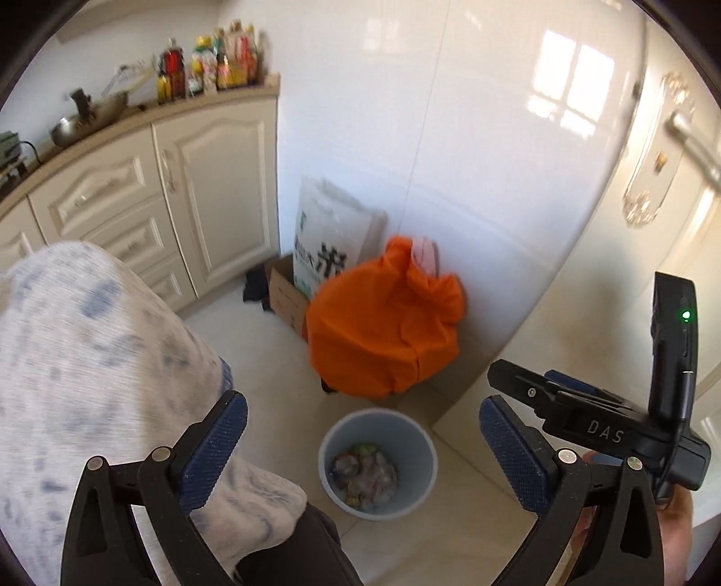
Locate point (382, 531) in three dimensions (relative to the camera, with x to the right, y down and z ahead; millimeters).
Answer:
(58, 602, 615)

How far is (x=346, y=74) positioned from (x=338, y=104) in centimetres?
9.0

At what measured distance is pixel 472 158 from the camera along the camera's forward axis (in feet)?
1.500

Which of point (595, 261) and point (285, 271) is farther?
point (285, 271)

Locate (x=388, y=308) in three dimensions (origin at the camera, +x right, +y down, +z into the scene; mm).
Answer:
(61, -16, 636)

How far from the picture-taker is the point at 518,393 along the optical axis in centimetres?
13.0

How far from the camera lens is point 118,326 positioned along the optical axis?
0.445 ft

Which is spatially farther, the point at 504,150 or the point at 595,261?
the point at 504,150

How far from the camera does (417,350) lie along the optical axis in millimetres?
568

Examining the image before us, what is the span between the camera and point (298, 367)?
0.926m

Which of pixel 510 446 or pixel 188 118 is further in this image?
pixel 188 118

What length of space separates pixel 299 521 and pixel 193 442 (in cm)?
25.3

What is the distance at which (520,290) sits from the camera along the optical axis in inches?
21.05

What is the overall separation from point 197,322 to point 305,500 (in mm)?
929

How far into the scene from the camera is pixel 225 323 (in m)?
0.994

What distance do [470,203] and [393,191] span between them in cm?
19.6

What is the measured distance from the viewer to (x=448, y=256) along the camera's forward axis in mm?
626

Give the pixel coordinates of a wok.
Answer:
[86, 123]
